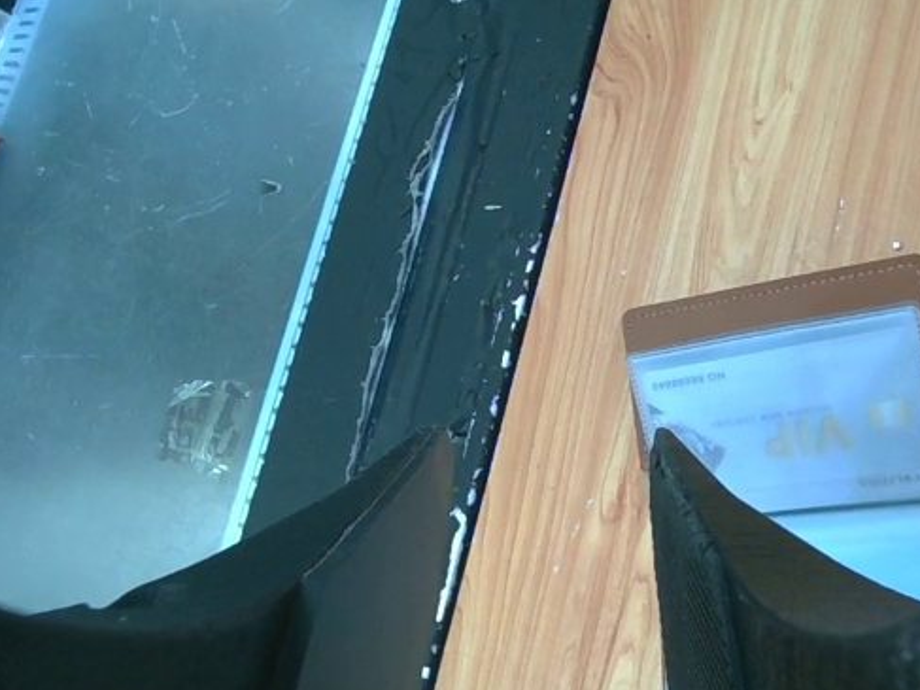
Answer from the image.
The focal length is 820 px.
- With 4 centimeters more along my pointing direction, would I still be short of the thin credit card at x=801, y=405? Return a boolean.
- True
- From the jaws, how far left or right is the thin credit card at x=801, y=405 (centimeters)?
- Right: 7.8 centimeters.
